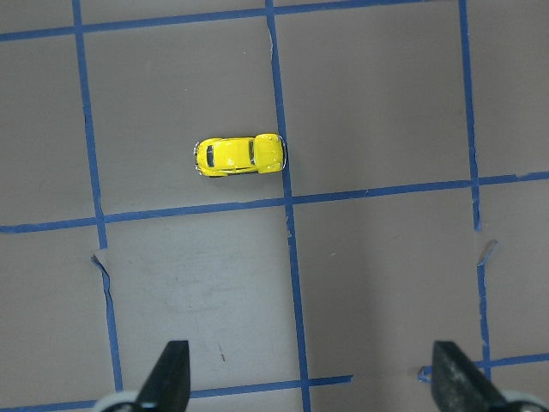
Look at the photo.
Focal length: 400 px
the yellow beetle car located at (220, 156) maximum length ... 10.8 centimetres.
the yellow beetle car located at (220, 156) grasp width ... 4.2 centimetres.
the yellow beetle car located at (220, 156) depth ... 46.2 centimetres.
